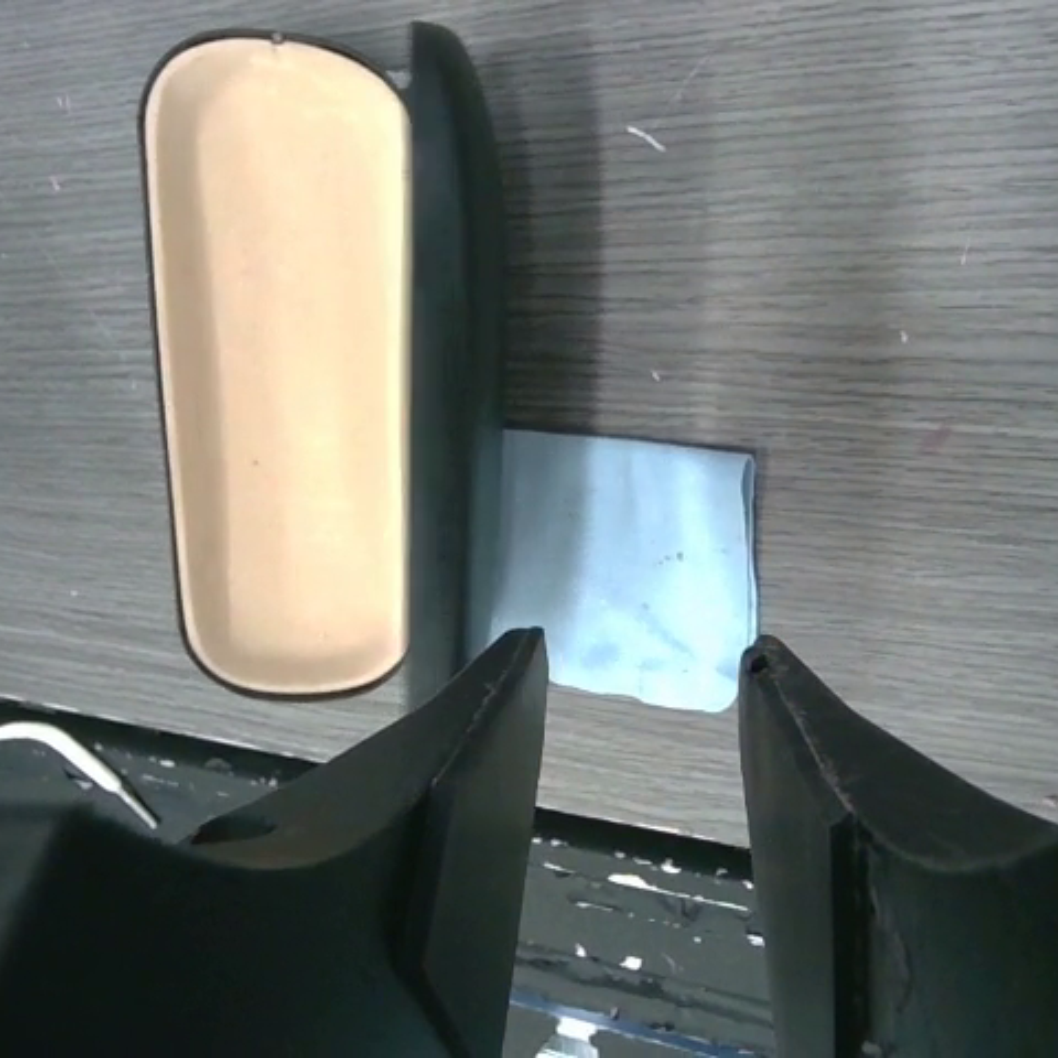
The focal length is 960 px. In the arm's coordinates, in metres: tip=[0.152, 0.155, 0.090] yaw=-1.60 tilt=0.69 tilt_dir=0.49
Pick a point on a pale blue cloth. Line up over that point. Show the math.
Pale blue cloth: at (629, 563)
Going straight down, the gripper lands at: (771, 525)
Gap right in the picture ≈ -0.036 m
Gap up in the picture ≈ -0.013 m
Picture right, in the arm's axes = (cos(yaw), sin(yaw)) = (cos(-1.60), sin(-1.60)) = (-0.029, -1.000)
Picture up, in the arm's axes = (-sin(yaw), cos(yaw)) = (1.000, -0.029)
Move = gap right · picture right + gap up · picture up = -0.036 · (-0.029, -1.000) + (-0.013) · (1.000, -0.029) = (-0.012, 0.036) m
New position = tip + move = (0.152, 0.155) + (-0.012, 0.036) = (0.140, 0.191) m
Length of the move = √((-0.012)² + 0.036²) = 0.038 m
Already lined up (within 0.02 m)? 0.038 ≥ 0.02, so no
